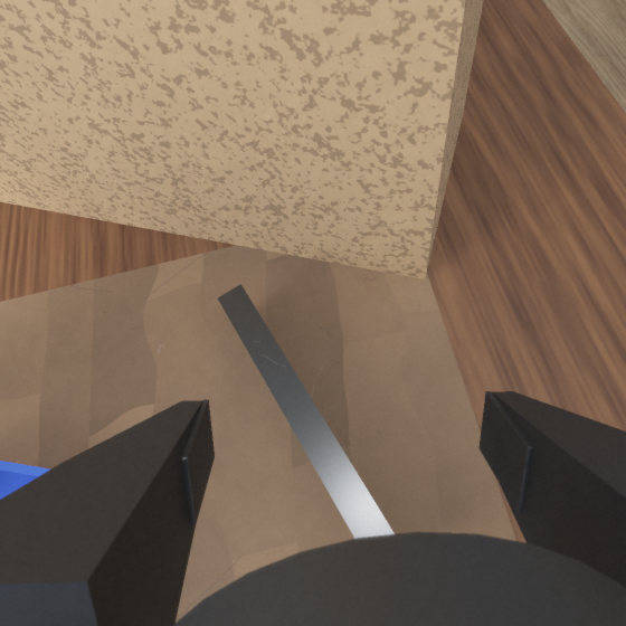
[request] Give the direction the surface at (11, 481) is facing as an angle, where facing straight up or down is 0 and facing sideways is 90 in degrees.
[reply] 0 degrees
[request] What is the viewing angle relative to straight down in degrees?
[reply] 26 degrees
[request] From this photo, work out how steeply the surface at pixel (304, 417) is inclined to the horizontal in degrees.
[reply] 0 degrees
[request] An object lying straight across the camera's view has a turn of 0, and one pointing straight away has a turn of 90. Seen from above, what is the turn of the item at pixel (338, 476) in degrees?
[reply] 59 degrees
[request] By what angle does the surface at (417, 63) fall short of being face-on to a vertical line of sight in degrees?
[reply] 90 degrees
